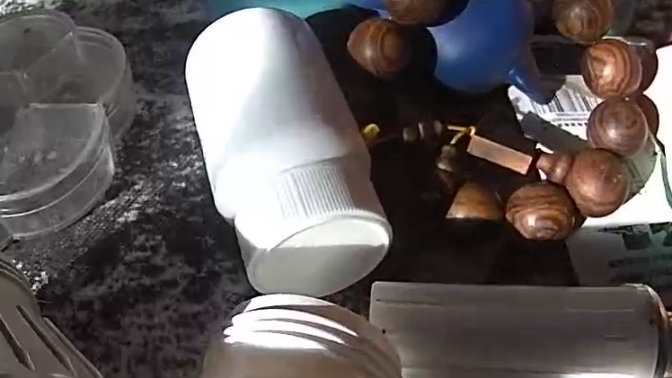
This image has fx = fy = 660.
Let me know whether the white bottle at column 285, row 154 exceeds 2.5 cm in width. Return a boolean. true
Say the depth of the white bottle at column 285, row 154. Maybe 16 cm.
